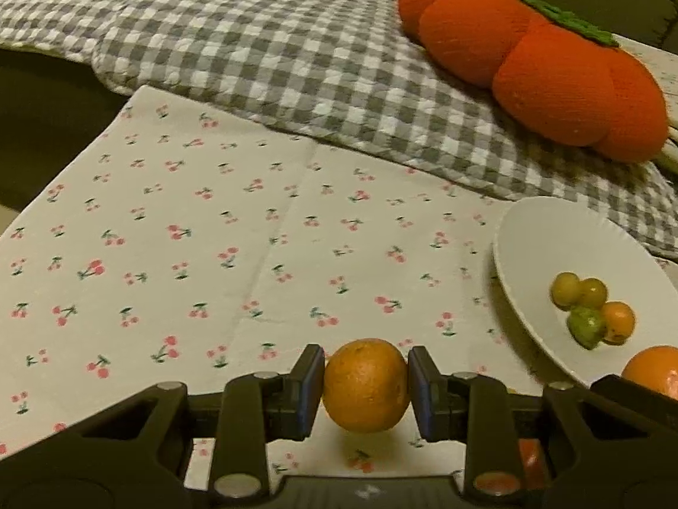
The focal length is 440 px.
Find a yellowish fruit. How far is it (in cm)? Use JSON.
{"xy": [367, 373], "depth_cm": 14.8}
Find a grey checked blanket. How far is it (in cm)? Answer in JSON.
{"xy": [318, 58], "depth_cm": 39.4}
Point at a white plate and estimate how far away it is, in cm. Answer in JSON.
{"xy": [545, 237], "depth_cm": 36.0}
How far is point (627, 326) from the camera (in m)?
0.307
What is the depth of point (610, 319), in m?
0.311
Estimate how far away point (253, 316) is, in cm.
26.1
